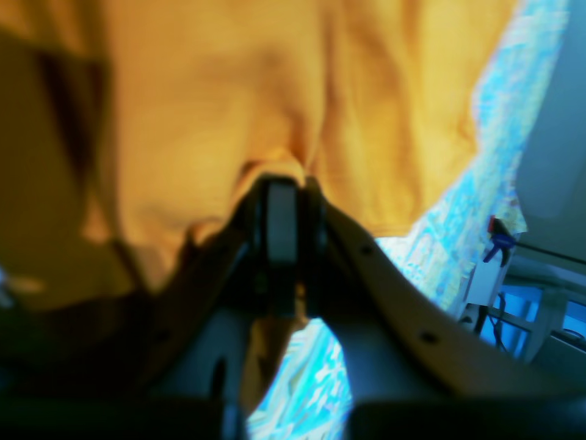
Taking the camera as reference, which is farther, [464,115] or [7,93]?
[464,115]

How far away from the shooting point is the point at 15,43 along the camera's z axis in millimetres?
61

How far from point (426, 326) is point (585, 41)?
734 mm

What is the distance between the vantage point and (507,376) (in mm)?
52

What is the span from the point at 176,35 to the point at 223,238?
51mm

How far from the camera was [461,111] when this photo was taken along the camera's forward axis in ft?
0.722

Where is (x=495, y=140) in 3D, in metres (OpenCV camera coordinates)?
(0.259, -0.102, 0.429)

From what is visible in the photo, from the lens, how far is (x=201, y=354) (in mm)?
63

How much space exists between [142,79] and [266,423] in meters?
0.171

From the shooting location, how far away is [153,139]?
80mm

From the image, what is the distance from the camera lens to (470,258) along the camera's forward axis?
2.014 feet

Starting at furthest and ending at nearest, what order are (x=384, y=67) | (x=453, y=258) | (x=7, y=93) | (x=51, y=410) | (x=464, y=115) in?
(x=453, y=258) → (x=464, y=115) → (x=384, y=67) → (x=7, y=93) → (x=51, y=410)

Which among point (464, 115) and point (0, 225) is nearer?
point (0, 225)

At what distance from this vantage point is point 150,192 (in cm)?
8.3

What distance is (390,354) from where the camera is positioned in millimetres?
63

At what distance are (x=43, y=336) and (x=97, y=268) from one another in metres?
0.020

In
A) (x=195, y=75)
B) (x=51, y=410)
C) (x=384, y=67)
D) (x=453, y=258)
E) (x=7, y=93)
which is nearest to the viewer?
(x=51, y=410)

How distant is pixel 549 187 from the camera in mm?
647

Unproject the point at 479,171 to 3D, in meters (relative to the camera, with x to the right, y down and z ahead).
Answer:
(0.231, -0.060, 0.415)

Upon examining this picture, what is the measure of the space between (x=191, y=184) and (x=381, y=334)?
0.059m

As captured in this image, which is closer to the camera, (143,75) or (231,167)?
(143,75)

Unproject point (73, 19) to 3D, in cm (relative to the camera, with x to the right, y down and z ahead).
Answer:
(-4.3, -3.9, 6.5)

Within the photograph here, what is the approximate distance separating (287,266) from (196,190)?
0.032 meters
